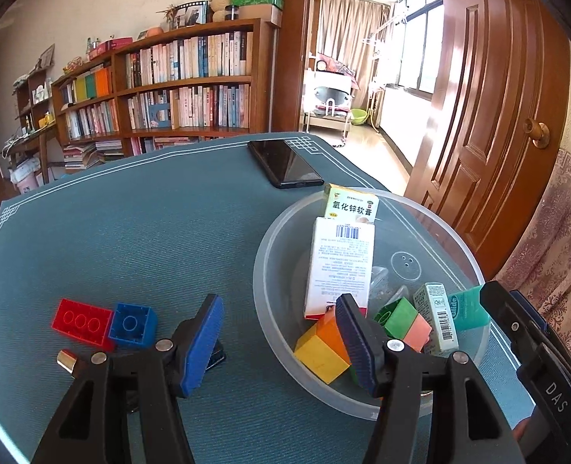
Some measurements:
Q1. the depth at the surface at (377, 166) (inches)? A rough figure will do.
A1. 96 inches

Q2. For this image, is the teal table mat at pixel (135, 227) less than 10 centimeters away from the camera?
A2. No

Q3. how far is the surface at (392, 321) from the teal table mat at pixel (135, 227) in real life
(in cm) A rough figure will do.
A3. 27 centimeters

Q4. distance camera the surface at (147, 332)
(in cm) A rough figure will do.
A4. 14 centimeters

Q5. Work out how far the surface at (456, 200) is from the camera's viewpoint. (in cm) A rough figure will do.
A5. 75 centimeters

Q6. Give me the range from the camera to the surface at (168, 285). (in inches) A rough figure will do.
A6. 7 inches

